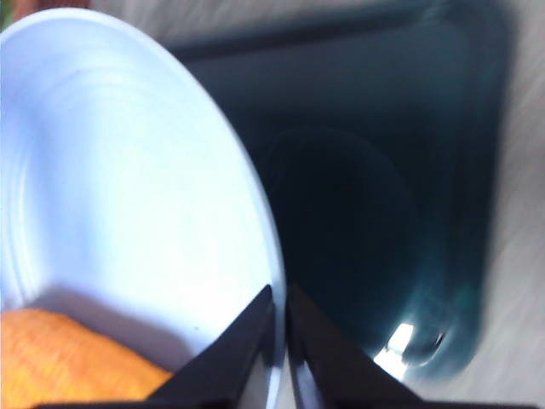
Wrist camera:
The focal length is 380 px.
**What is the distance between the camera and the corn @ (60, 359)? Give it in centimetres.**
Estimated at 14.9 centimetres.

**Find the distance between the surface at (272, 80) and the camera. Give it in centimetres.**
21.0 centimetres, roughly.

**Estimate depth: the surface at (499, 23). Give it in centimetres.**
About 15.1 centimetres.

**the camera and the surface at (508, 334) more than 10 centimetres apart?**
yep

